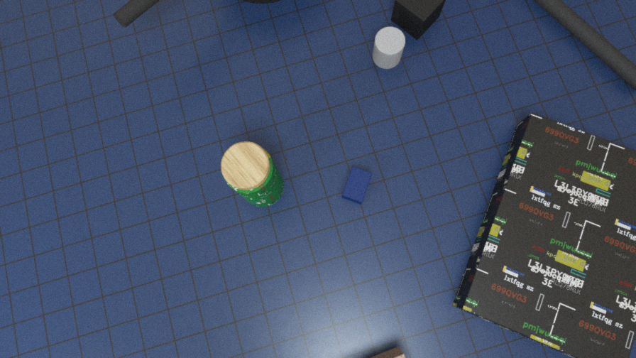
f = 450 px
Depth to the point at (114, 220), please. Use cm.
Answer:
Roughly 67.4 cm from the viewpoint.
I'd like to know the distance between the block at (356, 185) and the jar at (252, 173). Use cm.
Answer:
17.7 cm
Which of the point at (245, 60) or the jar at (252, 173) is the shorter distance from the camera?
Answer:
Should be the jar at (252, 173).
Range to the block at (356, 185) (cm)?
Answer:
I'd say 64.6 cm.
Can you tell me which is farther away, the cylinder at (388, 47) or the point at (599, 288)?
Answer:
Farther: the cylinder at (388, 47)
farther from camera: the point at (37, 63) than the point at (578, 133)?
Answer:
yep
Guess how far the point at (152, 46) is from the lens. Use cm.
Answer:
The point at (152, 46) sits about 73.2 cm away.
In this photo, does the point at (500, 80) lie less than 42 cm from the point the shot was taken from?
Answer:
nope
